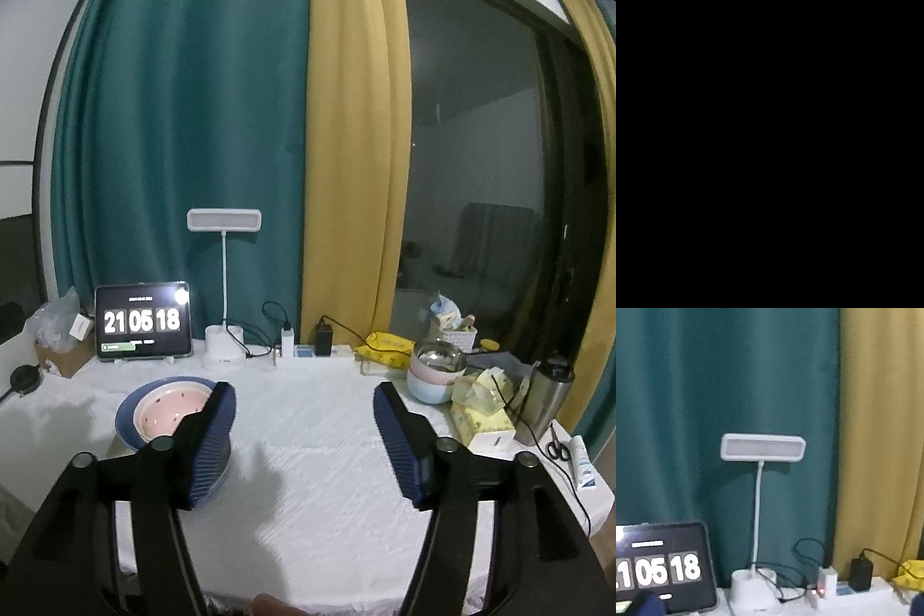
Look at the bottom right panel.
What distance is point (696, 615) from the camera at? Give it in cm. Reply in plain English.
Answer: The camera is separated from point (696, 615) by 56.9cm.
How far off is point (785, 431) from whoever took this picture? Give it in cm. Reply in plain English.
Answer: The z-distance from the camera to point (785, 431) is 66.2cm.
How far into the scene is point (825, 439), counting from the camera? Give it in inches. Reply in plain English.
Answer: The range from the camera to point (825, 439) is 27.2in.
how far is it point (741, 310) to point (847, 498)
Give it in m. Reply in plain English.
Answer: The distance of point (741, 310) from point (847, 498) is about 0.436m.
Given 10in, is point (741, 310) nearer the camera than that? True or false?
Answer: false
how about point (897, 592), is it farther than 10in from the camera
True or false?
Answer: true
